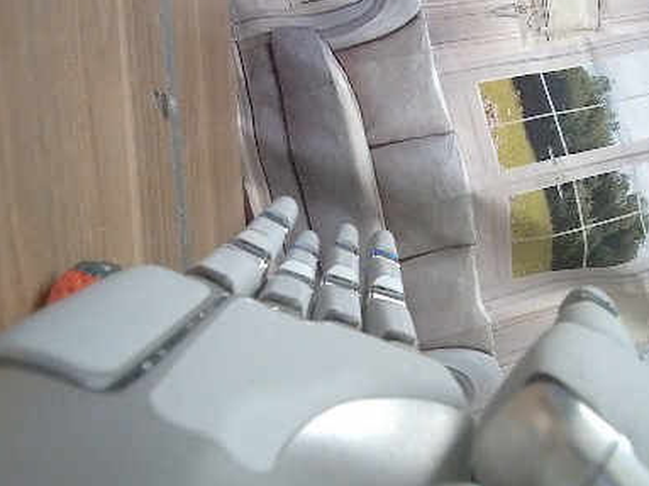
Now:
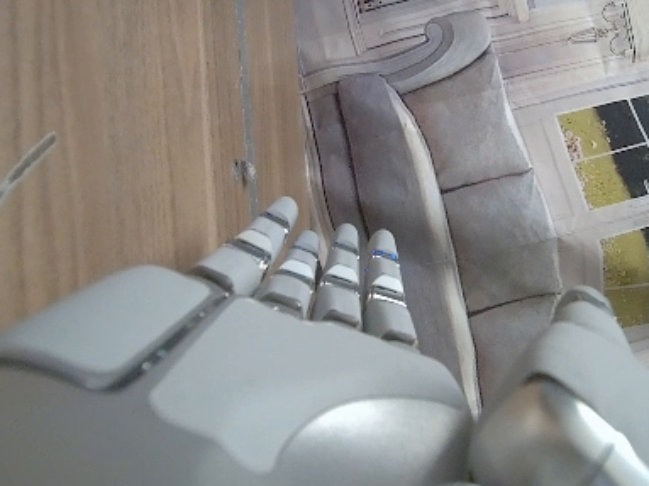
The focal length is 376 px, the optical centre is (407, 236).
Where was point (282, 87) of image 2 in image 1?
[208, 29]
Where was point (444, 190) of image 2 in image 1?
[372, 146]
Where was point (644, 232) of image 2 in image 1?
[546, 192]
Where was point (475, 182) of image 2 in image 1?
[401, 139]
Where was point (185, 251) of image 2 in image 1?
[104, 158]
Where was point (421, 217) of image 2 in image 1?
[350, 170]
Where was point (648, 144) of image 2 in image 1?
[554, 115]
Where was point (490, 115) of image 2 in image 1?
[418, 78]
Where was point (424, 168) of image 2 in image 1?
[354, 124]
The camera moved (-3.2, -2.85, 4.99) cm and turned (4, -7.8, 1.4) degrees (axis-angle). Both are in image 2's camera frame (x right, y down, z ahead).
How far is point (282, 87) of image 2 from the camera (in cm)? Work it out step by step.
Same point in image 1: (208, 29)
Lens distortion: small, but non-square pixels can throw off triangulation
Estimated depth ≈ 45.8 cm
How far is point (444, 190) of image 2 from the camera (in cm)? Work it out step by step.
Same point in image 1: (372, 146)
Lens distortion: small, but non-square pixels can throw off triangulation
Estimated depth ≈ 56.3 cm
